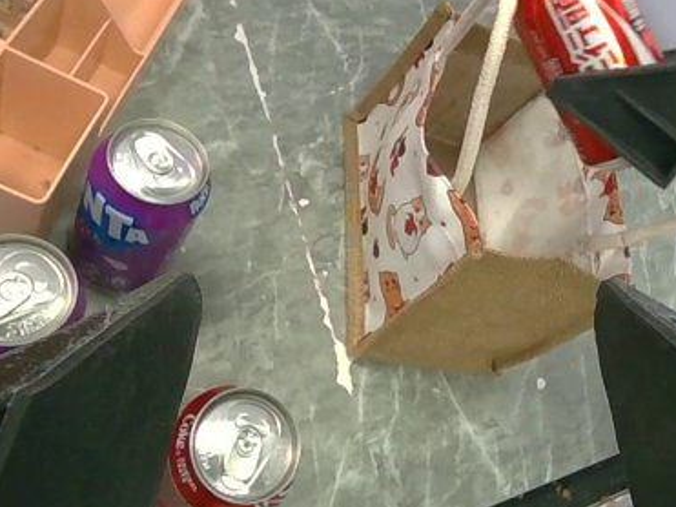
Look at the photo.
Prompt: Checking: how far is the spot at pixel [662, 205] from my camera right now? Tell me briefly.
Response: 75.9 centimeters.

Prompt: What's the depth of the spot at pixel [214, 254] in this frame? Tell me briefly.
Response: 51.1 centimeters or so.

Prompt: Estimate the true distance between the spot at pixel [286, 256] and the spot at pixel [174, 360]. Tell me briefly.
Response: Just about 39.9 centimeters.

